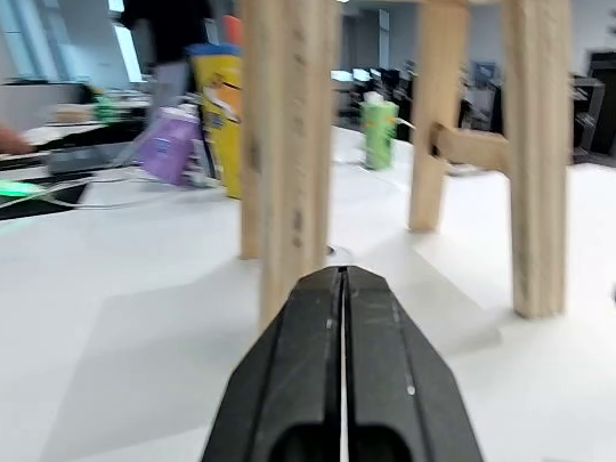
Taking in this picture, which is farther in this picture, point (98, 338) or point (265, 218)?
point (98, 338)

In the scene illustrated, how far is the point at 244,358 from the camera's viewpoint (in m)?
0.066

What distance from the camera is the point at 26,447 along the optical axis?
172 millimetres

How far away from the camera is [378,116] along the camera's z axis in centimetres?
66.7

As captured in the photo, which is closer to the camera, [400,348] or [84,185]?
[400,348]

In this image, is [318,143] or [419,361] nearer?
[419,361]

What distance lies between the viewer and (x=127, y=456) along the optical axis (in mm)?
164

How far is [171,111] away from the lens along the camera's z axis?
0.606 metres

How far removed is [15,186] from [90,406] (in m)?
0.528

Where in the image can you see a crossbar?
(473, 148)

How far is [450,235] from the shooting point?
1.256 ft

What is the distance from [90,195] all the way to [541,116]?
642 mm

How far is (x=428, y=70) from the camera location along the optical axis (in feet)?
1.038

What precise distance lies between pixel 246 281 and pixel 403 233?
0.191m

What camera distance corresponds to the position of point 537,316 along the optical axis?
0.235m

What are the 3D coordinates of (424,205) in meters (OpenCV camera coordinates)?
(0.133, -0.028, 0.385)

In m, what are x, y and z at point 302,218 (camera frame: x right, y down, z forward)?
(-0.002, -0.006, 0.182)

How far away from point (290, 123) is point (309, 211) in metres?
0.044
